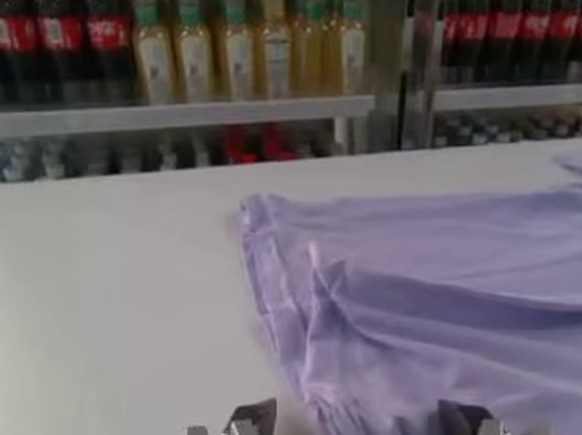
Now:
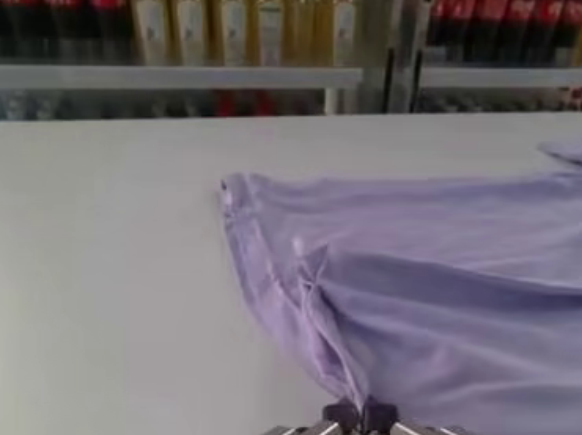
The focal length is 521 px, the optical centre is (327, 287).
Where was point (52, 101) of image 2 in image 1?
[57, 144]
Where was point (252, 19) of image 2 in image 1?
[258, 52]
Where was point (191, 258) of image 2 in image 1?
[209, 343]
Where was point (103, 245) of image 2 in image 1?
[106, 332]
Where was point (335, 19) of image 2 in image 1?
[344, 47]
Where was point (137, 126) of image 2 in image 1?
[143, 178]
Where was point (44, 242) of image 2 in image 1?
[38, 332]
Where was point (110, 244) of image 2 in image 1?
[115, 329]
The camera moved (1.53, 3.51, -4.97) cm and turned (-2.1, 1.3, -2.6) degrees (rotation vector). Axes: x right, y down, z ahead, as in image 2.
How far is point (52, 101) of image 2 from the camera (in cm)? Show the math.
Same point in image 1: (57, 144)
Lens distortion: small
Without the rotation = (57, 144) rotated by (2.1, -1.3, 2.6) degrees = (46, 109)
Shift in y = 109 - 101 = 8 px, too small to triangulate
Estimated depth: about 111.4 cm
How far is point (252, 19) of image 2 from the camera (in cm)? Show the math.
Same point in image 1: (258, 52)
Lens distortion: small
Without the rotation = (258, 52) rotated by (2.1, -1.3, 2.6) degrees = (256, 25)
Shift in y = 25 - 19 = 6 px, too small to triangulate
Estimated depth: about 96.7 cm
